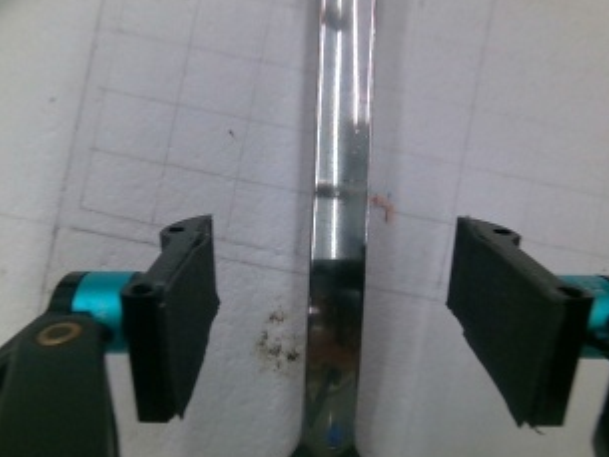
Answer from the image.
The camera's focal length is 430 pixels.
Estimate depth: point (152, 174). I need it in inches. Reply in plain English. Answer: In this image, the depth of point (152, 174) is roughly 5.5 inches.
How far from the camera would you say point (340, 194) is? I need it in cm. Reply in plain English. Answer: Point (340, 194) appears at a camera distance of 13.4 centimeters.
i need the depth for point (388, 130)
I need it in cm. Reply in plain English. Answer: The distance between the lens and point (388, 130) is 14.3 centimeters.
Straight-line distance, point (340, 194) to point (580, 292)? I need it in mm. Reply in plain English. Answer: In the real scene, point (340, 194) and point (580, 292) are separated by 75 millimeters, point to point.
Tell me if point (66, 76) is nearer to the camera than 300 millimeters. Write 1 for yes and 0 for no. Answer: 1
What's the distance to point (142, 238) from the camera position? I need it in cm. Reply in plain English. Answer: Seen from the camera, point (142, 238) lies at a depth of 13.8 centimeters.
